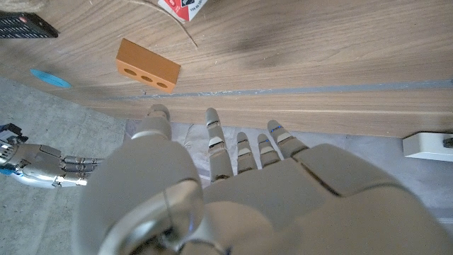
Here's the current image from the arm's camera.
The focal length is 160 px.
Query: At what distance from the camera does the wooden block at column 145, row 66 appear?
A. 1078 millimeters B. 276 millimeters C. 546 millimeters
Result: B
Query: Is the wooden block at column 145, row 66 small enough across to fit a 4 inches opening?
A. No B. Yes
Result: B
